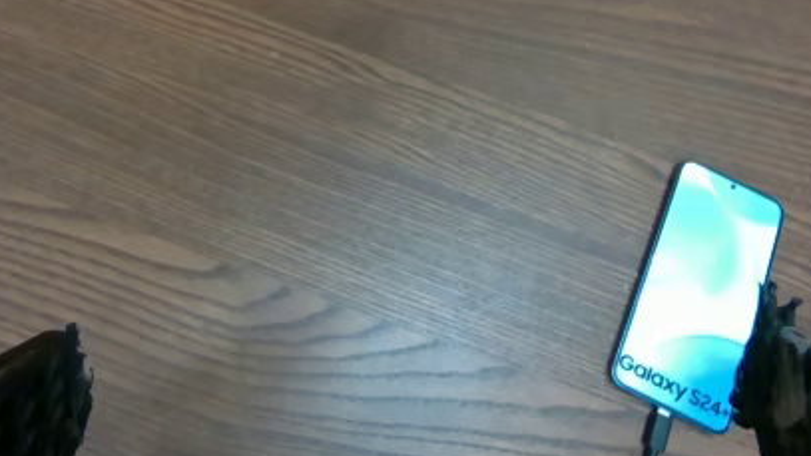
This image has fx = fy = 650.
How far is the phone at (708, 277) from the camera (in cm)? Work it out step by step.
True size ≈ 15.1 cm
Edges: (666, 406), (739, 185)
Size in pixels = √((739 - 666)² + (406 - 185)²) = 233 px
Depth = focal length · true size / size in pixels = 650 · 15.1 / 233 = 42.1 cm
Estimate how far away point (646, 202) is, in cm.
42.5
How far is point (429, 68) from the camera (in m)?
0.440
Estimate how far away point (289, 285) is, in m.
0.377
